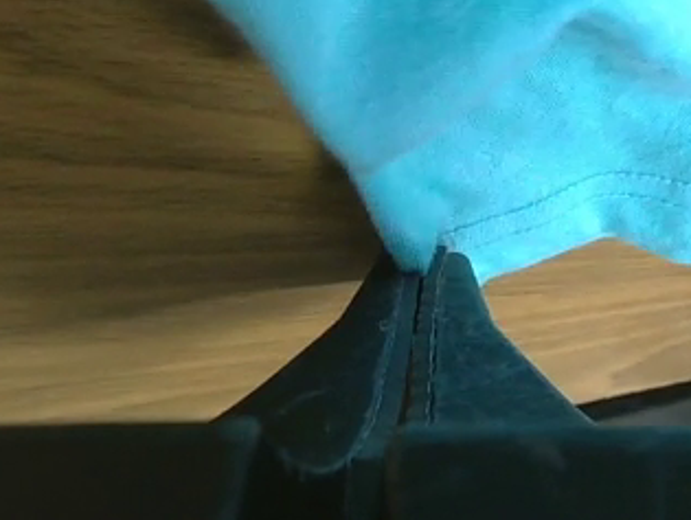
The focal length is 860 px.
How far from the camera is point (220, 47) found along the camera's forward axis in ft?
0.322

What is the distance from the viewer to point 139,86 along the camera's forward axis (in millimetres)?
98

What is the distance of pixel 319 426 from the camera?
3.08 inches

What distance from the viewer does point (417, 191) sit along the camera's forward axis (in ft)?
0.422

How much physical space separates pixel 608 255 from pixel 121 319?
105mm

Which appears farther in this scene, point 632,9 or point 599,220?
point 599,220

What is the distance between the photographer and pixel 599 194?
0.146 meters

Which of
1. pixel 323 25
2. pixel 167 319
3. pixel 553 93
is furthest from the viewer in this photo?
pixel 167 319

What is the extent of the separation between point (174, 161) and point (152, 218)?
11 millimetres

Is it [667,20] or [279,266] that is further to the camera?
[279,266]

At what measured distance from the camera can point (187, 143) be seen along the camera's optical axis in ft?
0.356

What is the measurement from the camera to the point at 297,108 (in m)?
0.103

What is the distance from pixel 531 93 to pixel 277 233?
4.3cm

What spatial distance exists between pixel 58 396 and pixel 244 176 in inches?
2.02

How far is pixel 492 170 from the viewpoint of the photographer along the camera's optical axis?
0.130 metres

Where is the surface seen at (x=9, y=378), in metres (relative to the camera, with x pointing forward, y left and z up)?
(0.134, 0.048, -0.017)

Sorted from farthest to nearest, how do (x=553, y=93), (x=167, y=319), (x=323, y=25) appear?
1. (x=167, y=319)
2. (x=553, y=93)
3. (x=323, y=25)

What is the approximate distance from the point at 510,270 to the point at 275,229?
4.8 cm

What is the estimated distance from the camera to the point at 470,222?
140 millimetres

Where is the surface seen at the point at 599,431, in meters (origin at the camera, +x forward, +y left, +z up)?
(0.034, -0.010, -0.007)

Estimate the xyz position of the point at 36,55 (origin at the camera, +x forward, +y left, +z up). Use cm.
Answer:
(9.0, 3.1, 2.1)

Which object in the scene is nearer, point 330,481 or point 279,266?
point 330,481

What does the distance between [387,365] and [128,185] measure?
0.041m
